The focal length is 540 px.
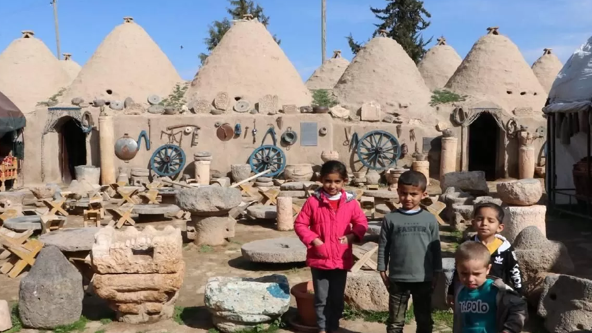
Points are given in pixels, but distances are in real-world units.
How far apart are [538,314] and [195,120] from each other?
12365 millimetres

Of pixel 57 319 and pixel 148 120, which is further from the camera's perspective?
pixel 148 120

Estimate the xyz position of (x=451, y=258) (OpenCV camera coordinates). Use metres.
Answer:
(1.63, 0.96, 5.64)

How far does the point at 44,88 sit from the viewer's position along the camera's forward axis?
2114cm

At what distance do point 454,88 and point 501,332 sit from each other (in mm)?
19141

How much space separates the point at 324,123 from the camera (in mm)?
15919

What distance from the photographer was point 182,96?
1890 cm

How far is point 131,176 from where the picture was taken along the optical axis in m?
14.9

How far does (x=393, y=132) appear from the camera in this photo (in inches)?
638

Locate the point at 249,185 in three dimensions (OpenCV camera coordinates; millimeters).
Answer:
(-1222, 489, 14043)

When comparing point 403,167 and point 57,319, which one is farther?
point 403,167

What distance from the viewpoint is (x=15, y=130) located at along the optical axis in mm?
14738

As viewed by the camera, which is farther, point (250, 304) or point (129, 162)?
point (129, 162)

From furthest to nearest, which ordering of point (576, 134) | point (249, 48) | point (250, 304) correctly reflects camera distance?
1. point (249, 48)
2. point (576, 134)
3. point (250, 304)

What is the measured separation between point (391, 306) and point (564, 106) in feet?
27.2

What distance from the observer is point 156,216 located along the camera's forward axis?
10.4 meters

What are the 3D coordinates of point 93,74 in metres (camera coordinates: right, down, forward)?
(-7.06, -3.20, 18.69)

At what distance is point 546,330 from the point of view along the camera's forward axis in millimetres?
4562

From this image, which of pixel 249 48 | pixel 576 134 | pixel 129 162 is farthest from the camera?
pixel 249 48

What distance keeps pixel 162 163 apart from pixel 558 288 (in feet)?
40.7

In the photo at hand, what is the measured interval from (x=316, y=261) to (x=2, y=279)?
445 cm

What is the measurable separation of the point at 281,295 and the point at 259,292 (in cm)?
19

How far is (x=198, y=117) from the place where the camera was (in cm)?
1573
